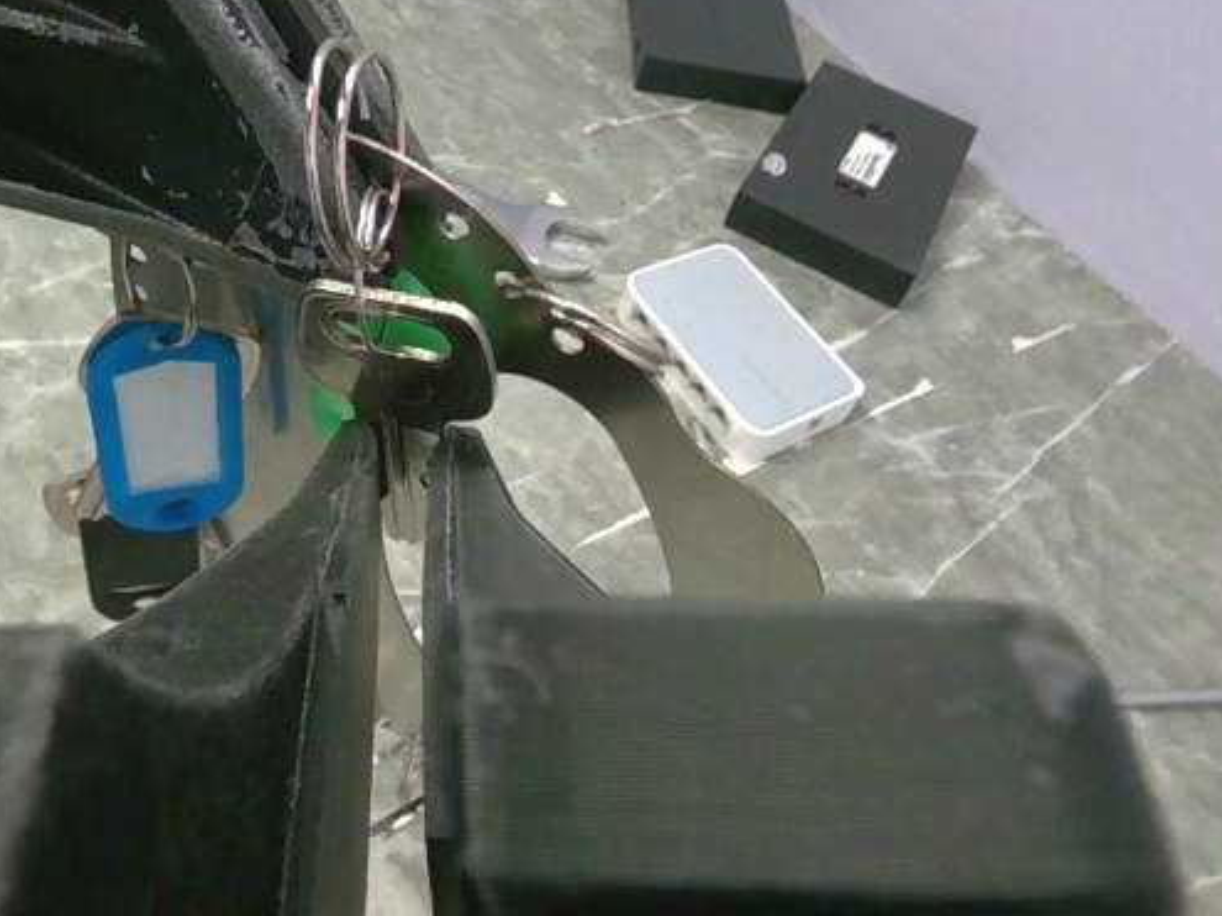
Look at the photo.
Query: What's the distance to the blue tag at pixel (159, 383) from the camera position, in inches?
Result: 6.0in.
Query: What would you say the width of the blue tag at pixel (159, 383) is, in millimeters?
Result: 21mm.
